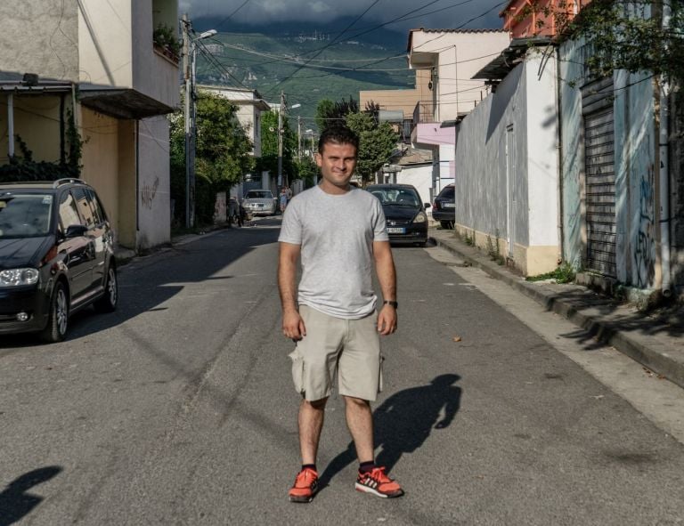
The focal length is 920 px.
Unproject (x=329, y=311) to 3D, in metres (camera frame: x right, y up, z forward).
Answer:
(-0.07, -0.25, 4.66)

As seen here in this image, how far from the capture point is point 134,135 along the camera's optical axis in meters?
25.0

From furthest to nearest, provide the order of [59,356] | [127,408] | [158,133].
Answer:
[158,133] > [59,356] > [127,408]

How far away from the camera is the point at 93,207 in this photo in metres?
12.8

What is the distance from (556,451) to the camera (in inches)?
221

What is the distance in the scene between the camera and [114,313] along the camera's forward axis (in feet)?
41.0

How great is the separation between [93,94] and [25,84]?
7.56 ft

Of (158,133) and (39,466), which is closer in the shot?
(39,466)

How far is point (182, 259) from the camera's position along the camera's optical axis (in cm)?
2247

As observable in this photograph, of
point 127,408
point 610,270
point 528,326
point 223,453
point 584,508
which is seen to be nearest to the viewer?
point 584,508

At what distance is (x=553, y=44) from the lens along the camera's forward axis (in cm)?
1371

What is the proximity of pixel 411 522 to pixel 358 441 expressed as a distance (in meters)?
0.57

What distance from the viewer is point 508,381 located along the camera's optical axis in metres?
7.79

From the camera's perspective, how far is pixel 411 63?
181ft

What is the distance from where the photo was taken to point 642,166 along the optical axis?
11141mm

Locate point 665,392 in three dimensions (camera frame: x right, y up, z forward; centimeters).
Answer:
(259, -104, 736)

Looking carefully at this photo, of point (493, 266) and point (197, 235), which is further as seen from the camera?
point (197, 235)

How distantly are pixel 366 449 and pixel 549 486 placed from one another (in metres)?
1.02

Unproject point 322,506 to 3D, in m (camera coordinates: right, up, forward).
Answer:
(-0.10, -1.22, 4.60)

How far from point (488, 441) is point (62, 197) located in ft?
24.1

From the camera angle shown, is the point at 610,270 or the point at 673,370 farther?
the point at 610,270

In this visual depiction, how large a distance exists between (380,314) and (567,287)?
973 centimetres

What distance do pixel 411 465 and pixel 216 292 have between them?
31.8 ft
